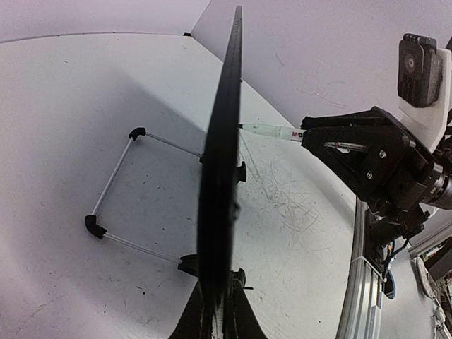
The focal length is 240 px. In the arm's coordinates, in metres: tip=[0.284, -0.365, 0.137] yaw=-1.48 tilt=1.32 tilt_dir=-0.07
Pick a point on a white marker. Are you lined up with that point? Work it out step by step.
White marker: pixel (286, 133)
Going straight down, the gripper lands at: (140, 322)
Error right in the image ≈ 0.040 m
Error up in the image ≈ 0.110 m
Image right, in the arm's axes = (cos(yaw), sin(yaw)) = (cos(-1.48), sin(-1.48)) = (0.091, -0.996)
Image up, in the arm's axes = (-sin(yaw), cos(yaw)) = (0.996, 0.091)
Move = error right × image right + error up × image up = 0.040 × (0.091, -0.996) + 0.110 × (0.996, 0.091) = (0.113, -0.030) m
New position = tip + move = (0.284, -0.365) + (0.113, -0.030) = (0.397, -0.395) m
Distance to move = √(0.113² + (-0.030)²) = 0.117 m
Lined up (within 0.02 m)? 0.117 ≥ 0.02, so no
